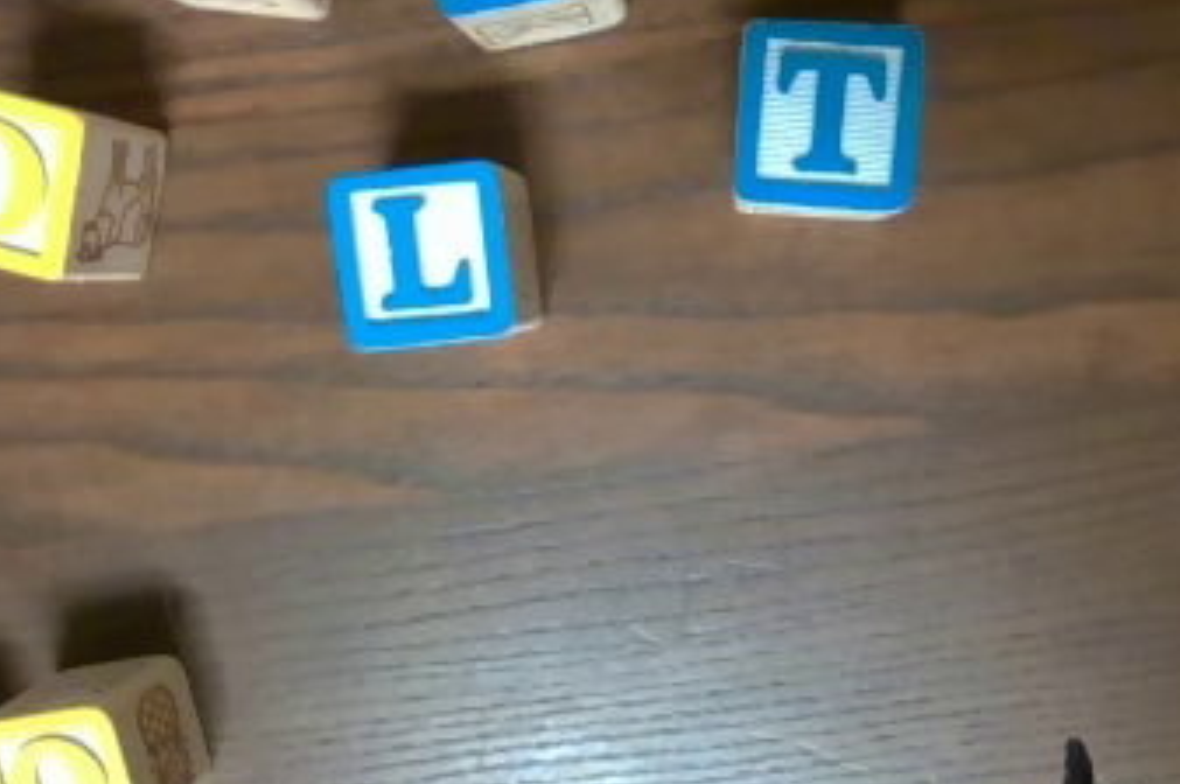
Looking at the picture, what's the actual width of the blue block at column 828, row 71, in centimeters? 3.0
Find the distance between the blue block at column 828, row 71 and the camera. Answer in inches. 7.4
